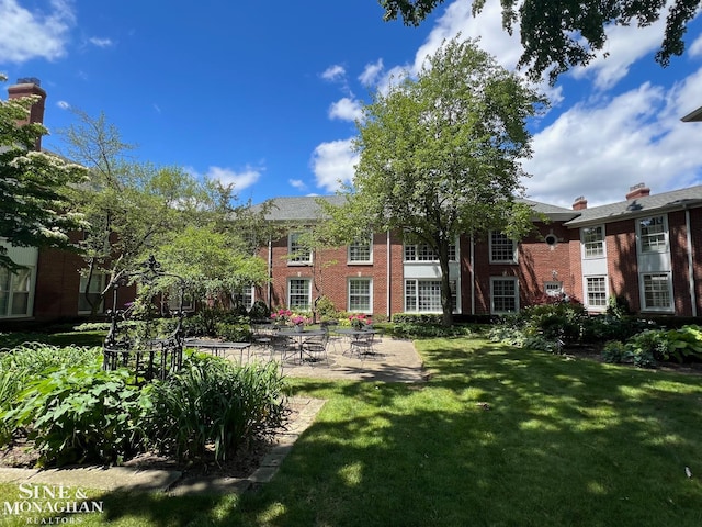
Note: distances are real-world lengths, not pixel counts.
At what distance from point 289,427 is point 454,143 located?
461 inches

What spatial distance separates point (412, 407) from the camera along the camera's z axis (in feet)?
17.5

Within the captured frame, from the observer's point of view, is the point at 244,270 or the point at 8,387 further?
the point at 244,270

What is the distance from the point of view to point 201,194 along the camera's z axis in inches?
728

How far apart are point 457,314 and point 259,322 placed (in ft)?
38.0

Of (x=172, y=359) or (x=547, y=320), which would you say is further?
(x=547, y=320)

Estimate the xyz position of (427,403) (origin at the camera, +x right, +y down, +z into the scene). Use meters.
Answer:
(1.21, 2.22, 5.56)

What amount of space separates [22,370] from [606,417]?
7.80m

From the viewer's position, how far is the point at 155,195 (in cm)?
1680

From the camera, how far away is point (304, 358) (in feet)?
31.1

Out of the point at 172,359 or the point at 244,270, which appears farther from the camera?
the point at 244,270

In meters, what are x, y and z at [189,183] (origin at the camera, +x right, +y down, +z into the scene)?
(-8.38, -4.12, 18.14)

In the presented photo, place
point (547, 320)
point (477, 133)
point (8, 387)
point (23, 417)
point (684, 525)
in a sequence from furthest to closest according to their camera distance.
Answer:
point (477, 133)
point (547, 320)
point (8, 387)
point (23, 417)
point (684, 525)

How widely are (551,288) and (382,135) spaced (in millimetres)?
14163

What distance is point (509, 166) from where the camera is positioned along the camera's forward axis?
1541cm

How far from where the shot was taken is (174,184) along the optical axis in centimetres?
1755

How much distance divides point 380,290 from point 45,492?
1937cm

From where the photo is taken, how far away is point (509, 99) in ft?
50.1

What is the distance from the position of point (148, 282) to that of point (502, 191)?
1508cm

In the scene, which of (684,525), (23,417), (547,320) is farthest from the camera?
(547,320)

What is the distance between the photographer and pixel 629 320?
1230 cm

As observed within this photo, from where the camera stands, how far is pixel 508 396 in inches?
233

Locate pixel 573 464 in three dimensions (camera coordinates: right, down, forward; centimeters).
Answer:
(230, 209, 363)
